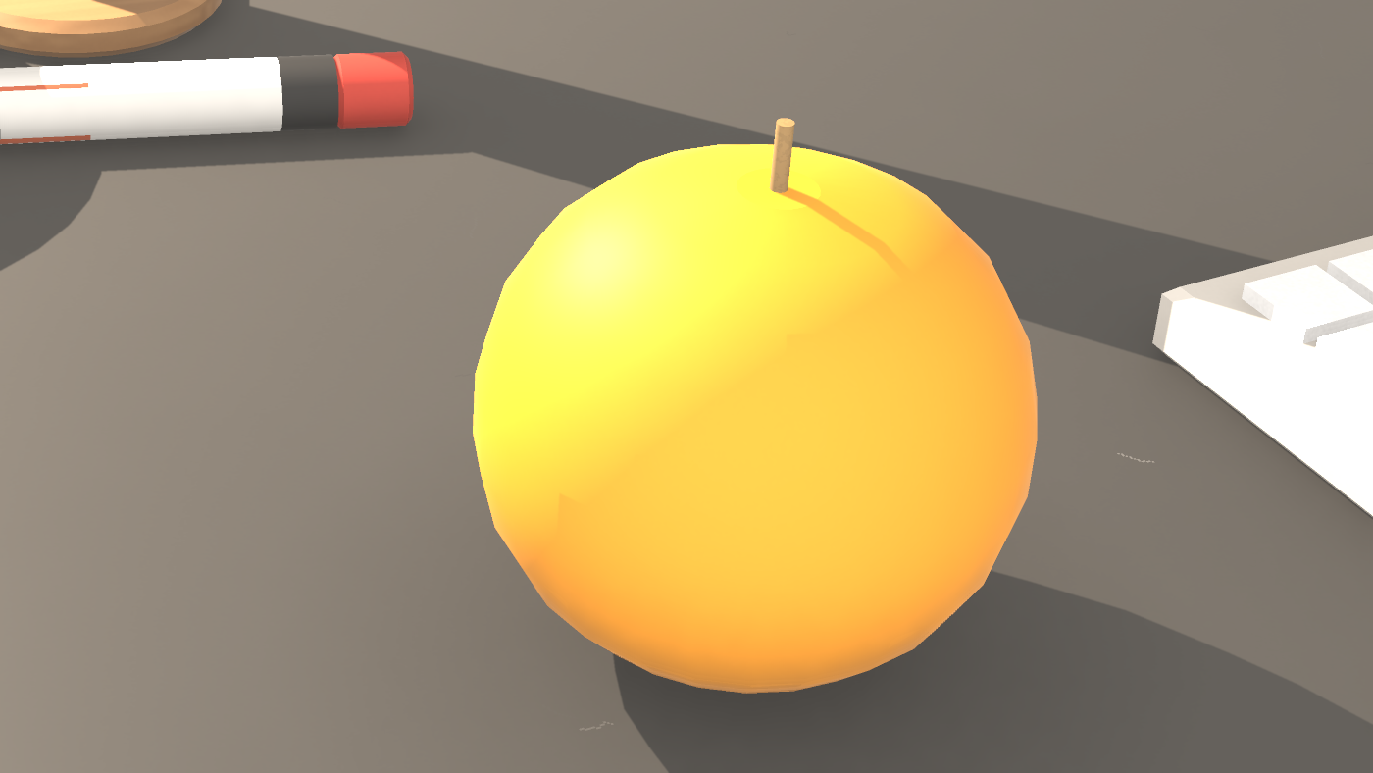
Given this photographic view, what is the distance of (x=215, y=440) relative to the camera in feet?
1.580

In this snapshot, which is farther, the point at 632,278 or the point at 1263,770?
the point at 1263,770

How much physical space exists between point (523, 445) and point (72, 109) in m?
0.180

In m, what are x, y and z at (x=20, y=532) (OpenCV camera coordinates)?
(-0.101, 0.022, 0.457)

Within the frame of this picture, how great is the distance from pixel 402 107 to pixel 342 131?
13mm

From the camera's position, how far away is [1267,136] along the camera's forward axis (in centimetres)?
59.9

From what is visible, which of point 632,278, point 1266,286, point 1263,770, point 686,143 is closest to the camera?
point 632,278

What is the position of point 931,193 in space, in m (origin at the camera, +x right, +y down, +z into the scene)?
(0.046, -0.036, 0.569)

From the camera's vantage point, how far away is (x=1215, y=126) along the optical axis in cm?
60.2

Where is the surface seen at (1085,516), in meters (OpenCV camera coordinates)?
(0.064, 0.021, 0.482)

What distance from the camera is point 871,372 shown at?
395 millimetres

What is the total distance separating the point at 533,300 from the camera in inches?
16.21

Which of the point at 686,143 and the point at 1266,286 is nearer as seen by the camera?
the point at 1266,286

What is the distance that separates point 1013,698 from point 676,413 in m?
0.080

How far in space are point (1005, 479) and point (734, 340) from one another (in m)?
0.046

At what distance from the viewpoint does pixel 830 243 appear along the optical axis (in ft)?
1.323

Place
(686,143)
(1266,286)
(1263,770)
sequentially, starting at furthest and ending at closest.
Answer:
(686,143) > (1266,286) > (1263,770)

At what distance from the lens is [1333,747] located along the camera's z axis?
0.437m

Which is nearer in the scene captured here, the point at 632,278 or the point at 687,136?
the point at 632,278

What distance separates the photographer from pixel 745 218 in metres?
0.405

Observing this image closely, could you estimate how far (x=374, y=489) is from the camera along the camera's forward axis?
1.554 ft

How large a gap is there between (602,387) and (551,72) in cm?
21.2

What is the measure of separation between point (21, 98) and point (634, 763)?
20.1 centimetres
